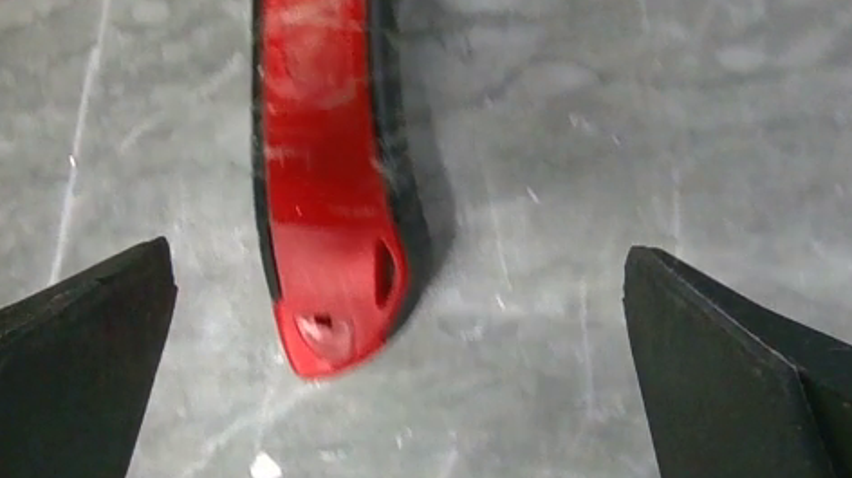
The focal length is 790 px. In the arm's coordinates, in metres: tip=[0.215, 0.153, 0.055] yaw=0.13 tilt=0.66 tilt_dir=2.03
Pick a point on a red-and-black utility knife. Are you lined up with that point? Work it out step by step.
Red-and-black utility knife: pixel (338, 204)
Where the gripper would land if lowered vertically: (454, 193)
Gap right in the picture ≈ -0.021 m
Gap up in the picture ≈ 0.003 m
Picture right, in the arm's axes = (cos(yaw), sin(yaw)) = (cos(0.13), sin(0.13)) = (0.992, 0.130)
Picture up, in the arm's axes = (-sin(yaw), cos(yaw)) = (-0.130, 0.992)
Move = gap right · picture right + gap up · picture up = -0.021 · (0.992, 0.130) + 0.003 · (-0.130, 0.992) = (-0.021, 0.000) m
Target = tip + move = (0.215, 0.153) + (-0.021, 0.000) = (0.194, 0.153) m
Length of the move = √((-0.021)² + 0.000²) = 0.021 m
Lined up (within 0.02 m)? 0.021 ≥ 0.02, so no
